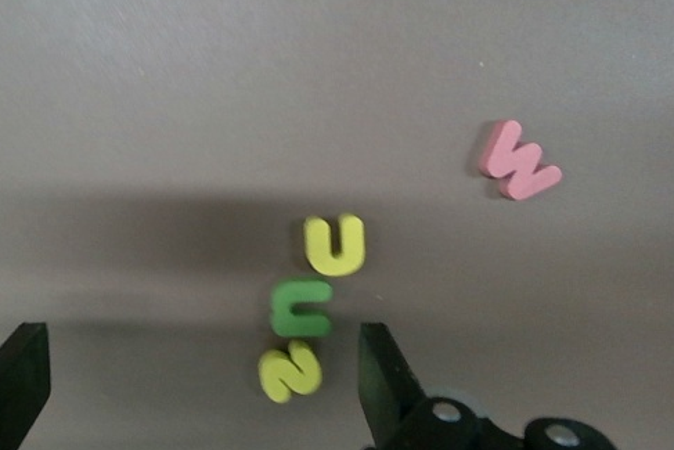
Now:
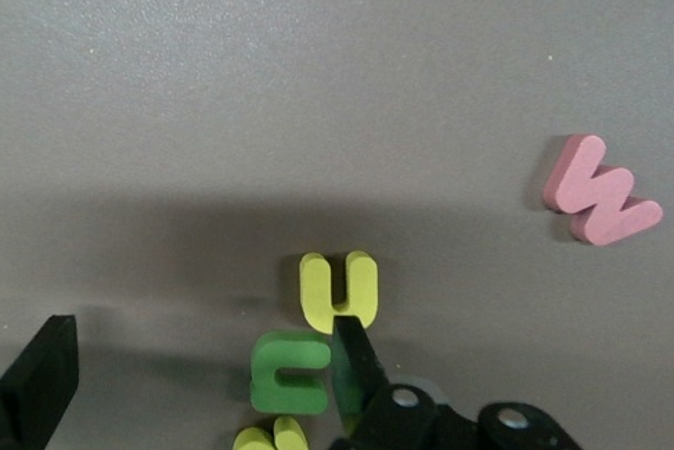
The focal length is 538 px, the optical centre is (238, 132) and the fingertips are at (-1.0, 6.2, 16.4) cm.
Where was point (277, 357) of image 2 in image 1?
[291, 295]
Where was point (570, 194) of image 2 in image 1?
[498, 164]
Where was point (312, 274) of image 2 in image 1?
[315, 233]
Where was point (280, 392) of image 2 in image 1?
[294, 320]
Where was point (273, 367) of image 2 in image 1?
[288, 302]
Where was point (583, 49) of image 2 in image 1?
[504, 56]
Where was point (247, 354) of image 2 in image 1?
[268, 294]
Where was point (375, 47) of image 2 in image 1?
[351, 58]
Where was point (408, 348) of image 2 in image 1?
[388, 283]
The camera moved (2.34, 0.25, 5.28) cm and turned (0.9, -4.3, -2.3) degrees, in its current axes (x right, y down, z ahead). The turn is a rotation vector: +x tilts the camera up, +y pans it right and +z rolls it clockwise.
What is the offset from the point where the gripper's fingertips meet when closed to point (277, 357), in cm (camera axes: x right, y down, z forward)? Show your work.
Match in image 1: (291, 295)
Lens distortion: small
Without the rotation = (291, 295) rotated by (-0.9, 4.3, 2.3) degrees = (326, 309)
Shift in x = 326 - 277 = 49 px
Pixels from centre = 326 - 238 = 88 px
Depth = (focal length × move right - pixels from centre × move ahead) / shift = (538 × 2.34 - 88 × 5.28) / 49 = (1258.92 - 464.64) / 49 = 794.28 / 49 = 16.2 cm
Right of the camera = (x - centre x) × depth / focal length = (277 - 238) × 16.2 / 538 = 1.2 cm
Down from the camera = (y - centre y) × depth / focal length = (357 - 132) × 16.2 / 538 = 6.8 cm
Offset = (right, down, depth) - fingertips = (1.2, 6.8, 16.2) - (-1.0, 6.2, 16.4) = (2.2, 0.6, -0.2) cm
Is that point where the fingertips would close? maybe
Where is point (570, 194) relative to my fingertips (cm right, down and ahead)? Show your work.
Match in image 1: (498, 164)
Lens distortion: small
Without the rotation = (498, 164) rotated by (-0.9, 4.3, 2.3) degrees = (548, 186)
Shift in x = 548 - 570 = -22 px
Pixels from centre = 548 - 238 = 310 px
Depth = (focal length × move right - pixels from centre × move ahead) / shift = (538 × 2.34 - 310 × 5.28) / (-22) = (1258.92 - 1636.8) / (-22) = -377.88 / (-22) = 17.2 cm
Right of the camera = (x - centre x) × depth / focal length = (570 - 238) × 17.2 / 538 = 10.6 cm
Down from the camera = (y - centre y) × depth / focal length = (194 - 132) × 17.2 / 538 = 2.0 cm
Offset = (right, down, depth) - fingertips = (10.6, 2.0, 17.2) - (-1.0, 6.2, 16.4) = (11.6, -4.2, 0.8) cm
Is that point where the fingertips would close? no
